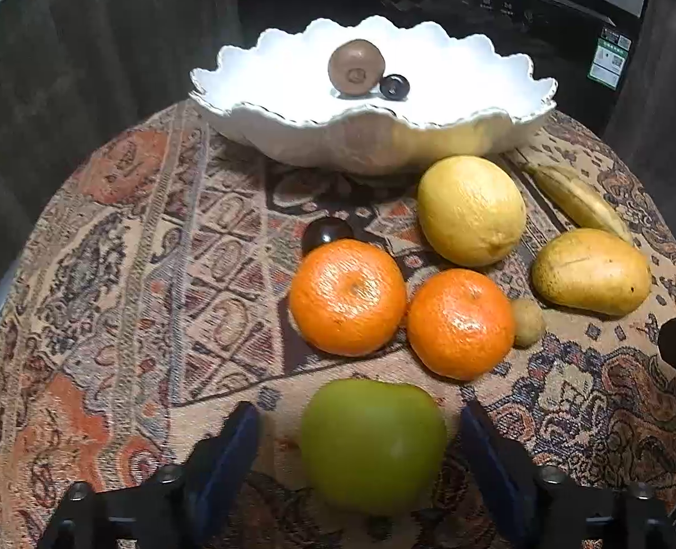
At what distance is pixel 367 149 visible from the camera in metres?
0.167

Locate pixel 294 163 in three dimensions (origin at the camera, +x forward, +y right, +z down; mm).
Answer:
(204, -27, -69)

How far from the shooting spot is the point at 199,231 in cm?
20.3

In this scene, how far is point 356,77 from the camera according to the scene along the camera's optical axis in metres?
0.267

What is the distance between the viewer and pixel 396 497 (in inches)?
3.23

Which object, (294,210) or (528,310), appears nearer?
(528,310)

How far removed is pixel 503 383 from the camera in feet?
0.435

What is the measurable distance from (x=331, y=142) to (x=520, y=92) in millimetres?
193

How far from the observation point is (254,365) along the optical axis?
0.473ft

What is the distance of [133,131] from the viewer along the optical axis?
324mm

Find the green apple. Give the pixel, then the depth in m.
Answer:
(373, 444), 0.084 m

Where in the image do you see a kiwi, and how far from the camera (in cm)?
(356,66), 26.0 cm

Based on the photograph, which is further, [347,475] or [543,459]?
[543,459]

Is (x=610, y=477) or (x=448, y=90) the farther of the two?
(x=448, y=90)

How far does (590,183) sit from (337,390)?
27.4 cm

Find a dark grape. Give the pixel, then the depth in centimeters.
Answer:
(395, 86), 27.5 centimeters

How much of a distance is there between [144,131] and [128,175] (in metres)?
0.095

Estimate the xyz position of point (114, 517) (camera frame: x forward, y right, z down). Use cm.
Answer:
(5.1, -5.4, 5.3)

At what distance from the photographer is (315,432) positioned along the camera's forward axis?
9.1 cm

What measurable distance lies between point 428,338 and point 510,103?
24.1 cm
